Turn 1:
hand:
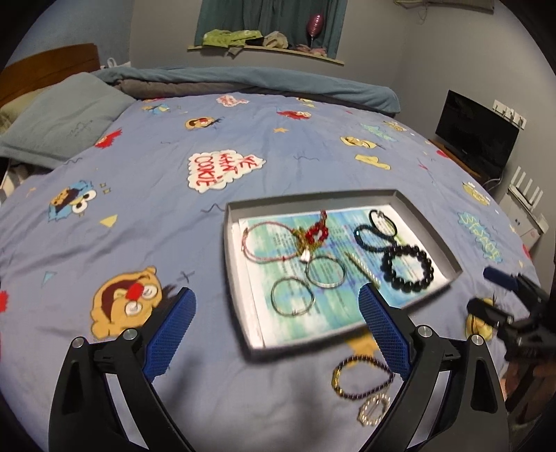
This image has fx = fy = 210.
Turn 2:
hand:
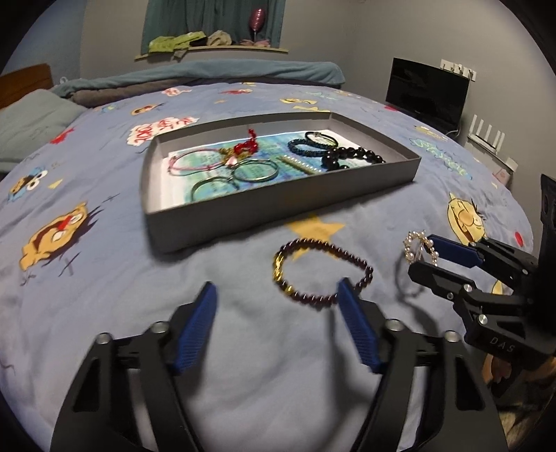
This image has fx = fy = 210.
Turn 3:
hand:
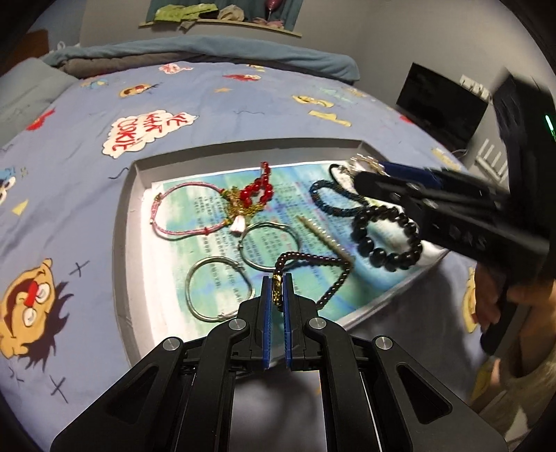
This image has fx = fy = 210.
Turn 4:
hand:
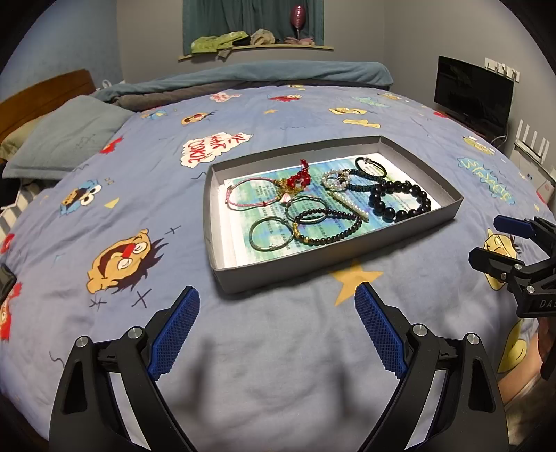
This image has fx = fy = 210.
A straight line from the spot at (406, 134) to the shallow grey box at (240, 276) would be 51.5 cm long.
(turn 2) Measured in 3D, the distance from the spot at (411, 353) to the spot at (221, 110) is 53.7 cm.
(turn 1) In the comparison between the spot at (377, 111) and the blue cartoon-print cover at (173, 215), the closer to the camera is the blue cartoon-print cover at (173, 215).
